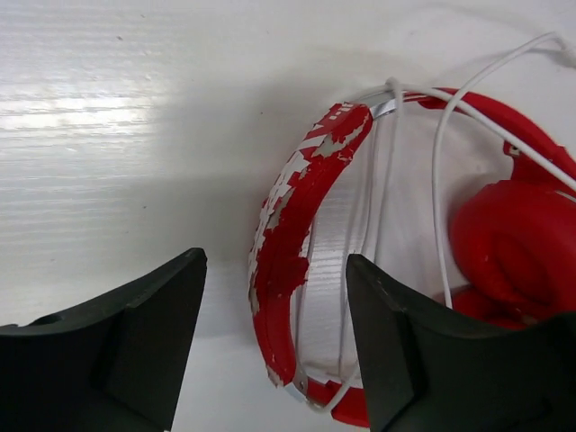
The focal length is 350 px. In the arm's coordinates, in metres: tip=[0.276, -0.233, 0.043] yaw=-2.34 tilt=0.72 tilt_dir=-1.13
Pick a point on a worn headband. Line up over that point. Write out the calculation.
Worn headband: at (292, 226)
Spot straight below the gripper: (273, 258)
Offset right in the image: about 0.006 m
Offset up in the image: about 0.015 m
Image right, in the arm's axes = (cos(yaw), sin(yaw)) = (cos(-2.34), sin(-2.34)) = (-0.696, -0.718)
Image up, in the arm's axes = (-sin(yaw), cos(yaw)) = (0.718, -0.696)
Move = offset right * image right + offset up * image up = 0.006 * (-0.696, -0.718) + 0.015 * (0.718, -0.696) = (0.007, -0.015) m
New position = tip + move = (0.276, -0.233) + (0.007, -0.015) = (0.283, -0.248) m
Length of the move = sqrt(0.007^2 + (-0.015)^2) = 0.017 m
Lined up before moving (within 0.02 m)? 0.017 < 0.02, so yes
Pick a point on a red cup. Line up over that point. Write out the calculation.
Red cup: at (517, 244)
Spot straight below the gripper: (273, 258)
Offset right in the image: about 0.115 m
Offset up in the image: about 0.002 m
Image right, in the arm's axes = (cos(yaw), sin(yaw)) = (cos(-2.34), sin(-2.34)) = (-0.696, -0.718)
Image up, in the arm's axes = (-sin(yaw), cos(yaw)) = (0.718, -0.696)
Move = offset right * image right + offset up * image up = 0.115 * (-0.696, -0.718) + 0.002 * (0.718, -0.696) = (-0.079, -0.084) m
New position = tip + move = (0.276, -0.233) + (-0.079, -0.084) = (0.197, -0.317) m
Length of the move = sqrt((-0.079)^2 + (-0.084)^2) = 0.115 m
Lined up before moving (within 0.02 m)? 0.115 >= 0.02, so no
